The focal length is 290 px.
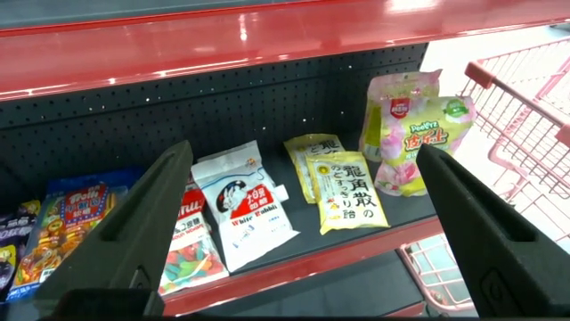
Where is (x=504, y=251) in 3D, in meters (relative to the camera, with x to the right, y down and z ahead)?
(0.058, 0.023, 0.077)

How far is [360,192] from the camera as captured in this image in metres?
0.586

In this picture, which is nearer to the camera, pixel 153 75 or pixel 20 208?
pixel 153 75

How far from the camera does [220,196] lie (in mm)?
544

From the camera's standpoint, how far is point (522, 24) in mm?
261

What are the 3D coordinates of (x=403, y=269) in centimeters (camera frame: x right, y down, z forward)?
(36.7, 32.5, 90.5)

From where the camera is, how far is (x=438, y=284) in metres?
0.872

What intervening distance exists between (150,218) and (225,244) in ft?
1.455

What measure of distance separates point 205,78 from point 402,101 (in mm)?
365

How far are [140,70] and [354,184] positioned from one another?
47.8 centimetres

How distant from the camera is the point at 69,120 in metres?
0.521

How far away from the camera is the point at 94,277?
2.66 inches

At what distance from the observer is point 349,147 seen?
2.308ft

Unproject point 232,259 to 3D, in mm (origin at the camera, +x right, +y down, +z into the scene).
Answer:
(-92, 163, 501)

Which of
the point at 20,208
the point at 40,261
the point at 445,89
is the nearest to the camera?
the point at 40,261

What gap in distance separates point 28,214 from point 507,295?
2.362 ft

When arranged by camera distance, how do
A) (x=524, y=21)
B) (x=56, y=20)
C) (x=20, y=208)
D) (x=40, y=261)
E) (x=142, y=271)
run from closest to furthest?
(x=142, y=271) → (x=56, y=20) → (x=524, y=21) → (x=40, y=261) → (x=20, y=208)

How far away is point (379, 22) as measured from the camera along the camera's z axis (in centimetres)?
22.7

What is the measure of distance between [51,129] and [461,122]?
0.743 metres

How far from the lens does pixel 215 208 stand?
21.00 inches

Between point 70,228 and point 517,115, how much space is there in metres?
0.826

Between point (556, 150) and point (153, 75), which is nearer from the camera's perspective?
point (153, 75)

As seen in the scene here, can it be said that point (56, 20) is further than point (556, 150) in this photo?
No
